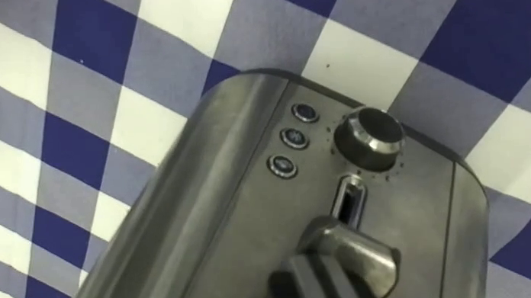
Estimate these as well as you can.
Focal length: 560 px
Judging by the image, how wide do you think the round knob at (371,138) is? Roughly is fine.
3 cm

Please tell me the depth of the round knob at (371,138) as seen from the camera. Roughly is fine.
22 cm

